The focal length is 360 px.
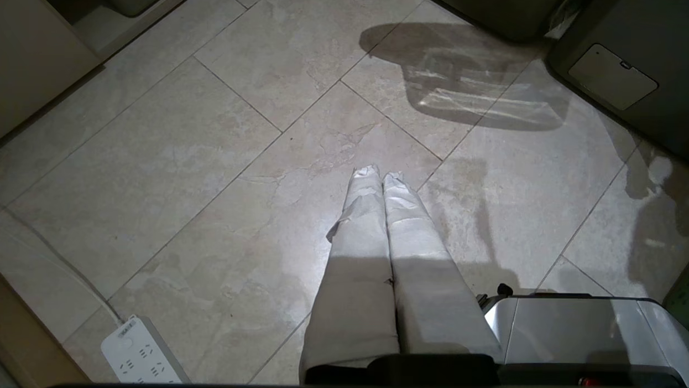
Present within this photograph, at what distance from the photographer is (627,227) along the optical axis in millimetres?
814

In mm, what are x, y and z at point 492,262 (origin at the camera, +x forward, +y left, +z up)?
(785, -329, -152)

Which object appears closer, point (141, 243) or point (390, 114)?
point (141, 243)

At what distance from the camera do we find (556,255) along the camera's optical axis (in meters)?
0.79

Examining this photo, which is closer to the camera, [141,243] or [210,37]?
[141,243]

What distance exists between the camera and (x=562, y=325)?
20.06 inches

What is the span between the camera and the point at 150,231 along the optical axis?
0.79 metres

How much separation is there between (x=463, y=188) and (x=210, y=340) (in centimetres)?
64.5

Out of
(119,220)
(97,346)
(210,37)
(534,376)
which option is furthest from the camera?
(210,37)

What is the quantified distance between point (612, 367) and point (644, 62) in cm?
63.9

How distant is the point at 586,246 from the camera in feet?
2.62

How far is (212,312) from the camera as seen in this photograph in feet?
2.44

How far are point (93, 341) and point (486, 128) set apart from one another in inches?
39.43

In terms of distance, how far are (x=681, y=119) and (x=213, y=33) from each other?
1.15 meters

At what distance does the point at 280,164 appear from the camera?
84.7 cm

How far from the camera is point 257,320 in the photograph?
0.74 meters

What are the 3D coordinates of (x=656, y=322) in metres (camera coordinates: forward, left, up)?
(0.512, -0.459, -0.189)

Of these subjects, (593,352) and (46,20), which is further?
(46,20)

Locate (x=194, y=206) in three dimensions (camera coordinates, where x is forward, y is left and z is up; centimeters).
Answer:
(80.8, 33.9, -2.9)

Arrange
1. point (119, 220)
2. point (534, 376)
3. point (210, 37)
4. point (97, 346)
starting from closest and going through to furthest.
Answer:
point (534, 376) < point (97, 346) < point (119, 220) < point (210, 37)

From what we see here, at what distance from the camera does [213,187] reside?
0.82m

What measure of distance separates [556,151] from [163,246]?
947mm

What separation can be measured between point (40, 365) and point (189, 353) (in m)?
0.27
